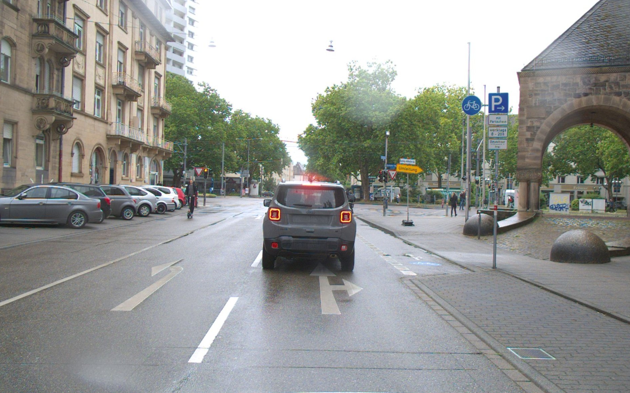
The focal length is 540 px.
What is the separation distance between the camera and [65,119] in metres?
29.4

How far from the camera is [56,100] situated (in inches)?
1117

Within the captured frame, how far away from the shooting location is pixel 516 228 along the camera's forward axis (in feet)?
66.8

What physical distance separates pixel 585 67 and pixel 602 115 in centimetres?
455

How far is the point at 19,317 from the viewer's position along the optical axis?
646cm

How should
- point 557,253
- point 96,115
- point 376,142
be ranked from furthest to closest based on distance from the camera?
point 376,142, point 96,115, point 557,253

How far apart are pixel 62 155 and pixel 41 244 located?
18.4 meters

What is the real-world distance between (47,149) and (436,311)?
28.2 metres

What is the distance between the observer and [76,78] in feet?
110

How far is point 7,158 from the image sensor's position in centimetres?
2661

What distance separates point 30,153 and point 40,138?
2.40 meters

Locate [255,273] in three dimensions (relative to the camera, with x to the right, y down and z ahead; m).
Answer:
(-1.06, 1.32, 9.72)

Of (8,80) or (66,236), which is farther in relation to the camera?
(8,80)

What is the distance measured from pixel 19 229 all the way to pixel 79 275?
1001 centimetres

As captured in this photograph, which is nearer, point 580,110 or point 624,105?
point 624,105

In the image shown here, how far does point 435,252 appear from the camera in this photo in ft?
48.3

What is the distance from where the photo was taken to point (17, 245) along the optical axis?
14.1 m

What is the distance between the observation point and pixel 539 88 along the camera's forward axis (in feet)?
79.7

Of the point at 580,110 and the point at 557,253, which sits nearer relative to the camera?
the point at 557,253

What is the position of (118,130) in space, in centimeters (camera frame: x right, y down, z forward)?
(-1394, -445, 3857)

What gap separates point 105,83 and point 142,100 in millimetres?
8395

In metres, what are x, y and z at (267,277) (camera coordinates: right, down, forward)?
(-0.84, 1.38, 9.64)

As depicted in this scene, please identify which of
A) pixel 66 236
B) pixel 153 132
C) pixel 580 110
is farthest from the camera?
pixel 153 132
